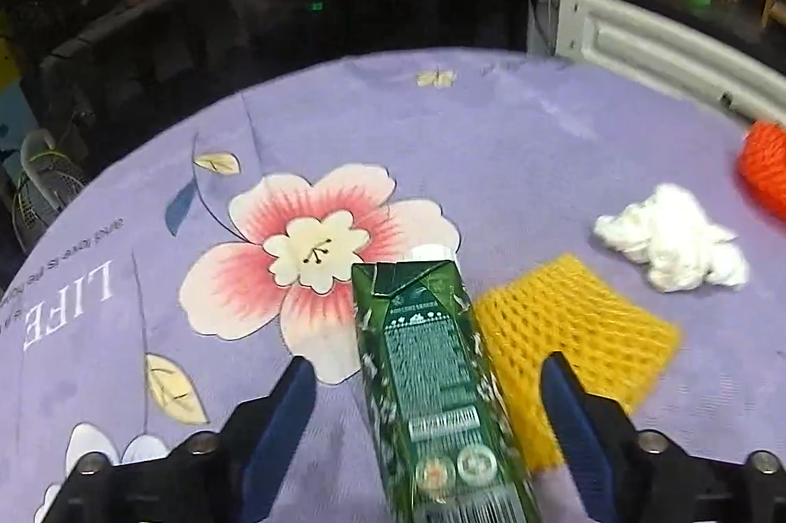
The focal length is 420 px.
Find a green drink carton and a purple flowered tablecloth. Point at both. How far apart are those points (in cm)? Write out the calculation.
Green drink carton: pixel (442, 408), depth ≈ 12.8 cm
Purple flowered tablecloth: pixel (495, 136), depth ≈ 30.0 cm
Gap across the image ≈ 14.4 cm
Depth gap = 30.0 - 12.8 = 17.2 cm
Total distance = √(gap across the image² + depth gap²) = √(14.4² + 17.2²) = 22.4 cm
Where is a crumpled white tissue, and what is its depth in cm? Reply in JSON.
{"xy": [675, 238], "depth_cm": 19.8}
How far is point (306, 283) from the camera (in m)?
0.223
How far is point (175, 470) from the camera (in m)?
0.063
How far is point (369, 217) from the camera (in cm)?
25.2
